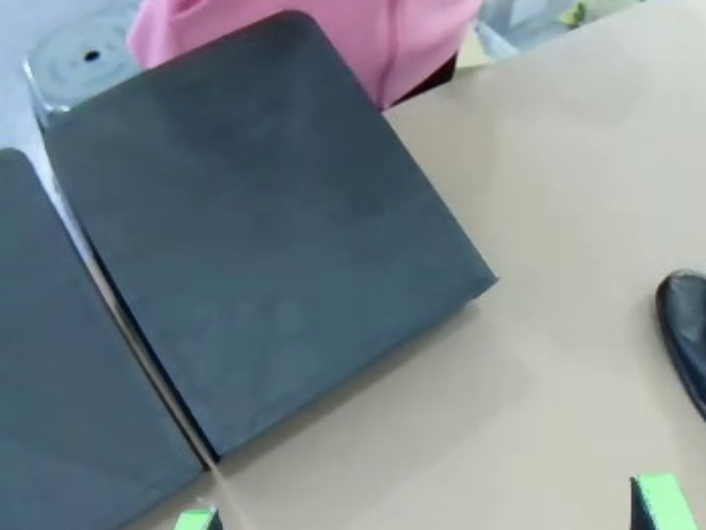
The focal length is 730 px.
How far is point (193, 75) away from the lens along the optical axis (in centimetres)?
49.5

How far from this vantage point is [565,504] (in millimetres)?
464

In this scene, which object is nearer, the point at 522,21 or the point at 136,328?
the point at 136,328

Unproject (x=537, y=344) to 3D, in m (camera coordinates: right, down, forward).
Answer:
(0.135, 0.058, 0.526)

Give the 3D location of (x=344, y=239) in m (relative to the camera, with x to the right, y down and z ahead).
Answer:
(-0.005, -0.016, 0.476)

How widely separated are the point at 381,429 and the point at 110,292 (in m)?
0.20

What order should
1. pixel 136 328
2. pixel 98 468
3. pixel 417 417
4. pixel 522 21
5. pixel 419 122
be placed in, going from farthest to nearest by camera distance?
pixel 522 21
pixel 419 122
pixel 417 417
pixel 136 328
pixel 98 468

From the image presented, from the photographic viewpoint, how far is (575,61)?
2.243ft

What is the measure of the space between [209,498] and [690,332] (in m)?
0.36

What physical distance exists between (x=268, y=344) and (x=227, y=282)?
0.05m

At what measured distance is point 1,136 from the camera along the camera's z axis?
1.81 m

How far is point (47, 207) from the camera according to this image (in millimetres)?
447

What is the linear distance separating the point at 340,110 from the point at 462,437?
0.24 m

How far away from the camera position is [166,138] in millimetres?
477

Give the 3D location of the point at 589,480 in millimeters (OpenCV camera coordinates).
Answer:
(162, 148, 473)

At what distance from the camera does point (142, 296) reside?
1.449 ft

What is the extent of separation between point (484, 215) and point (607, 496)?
24.2 cm

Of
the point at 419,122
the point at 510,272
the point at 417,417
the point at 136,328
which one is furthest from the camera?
the point at 419,122

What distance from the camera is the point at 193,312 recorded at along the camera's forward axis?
44.4cm

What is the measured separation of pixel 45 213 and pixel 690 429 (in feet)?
1.55

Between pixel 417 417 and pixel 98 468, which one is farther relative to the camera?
pixel 417 417

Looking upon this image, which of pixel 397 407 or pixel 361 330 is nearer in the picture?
pixel 361 330

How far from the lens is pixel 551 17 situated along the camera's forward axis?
2.03m
